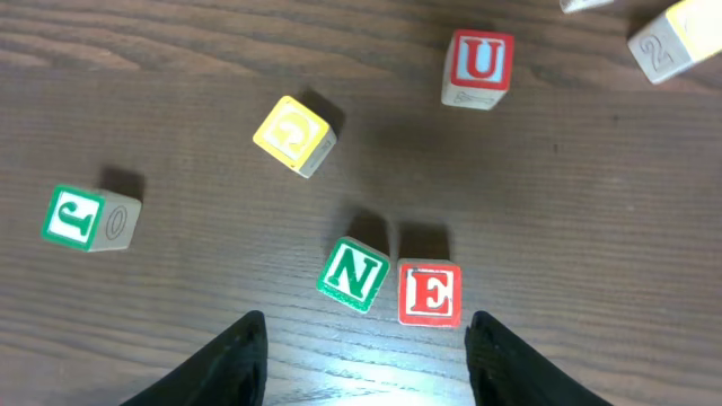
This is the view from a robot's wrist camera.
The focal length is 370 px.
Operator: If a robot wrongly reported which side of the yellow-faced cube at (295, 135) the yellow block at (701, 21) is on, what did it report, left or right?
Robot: left
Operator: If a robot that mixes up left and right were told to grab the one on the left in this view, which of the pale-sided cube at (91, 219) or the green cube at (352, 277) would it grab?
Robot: the green cube
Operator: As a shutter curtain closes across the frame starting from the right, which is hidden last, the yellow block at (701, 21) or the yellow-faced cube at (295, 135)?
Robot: the yellow-faced cube
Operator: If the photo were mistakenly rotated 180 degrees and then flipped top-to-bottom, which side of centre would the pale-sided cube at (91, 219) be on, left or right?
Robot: right
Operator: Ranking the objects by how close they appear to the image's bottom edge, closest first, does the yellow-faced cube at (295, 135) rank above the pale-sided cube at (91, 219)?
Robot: no
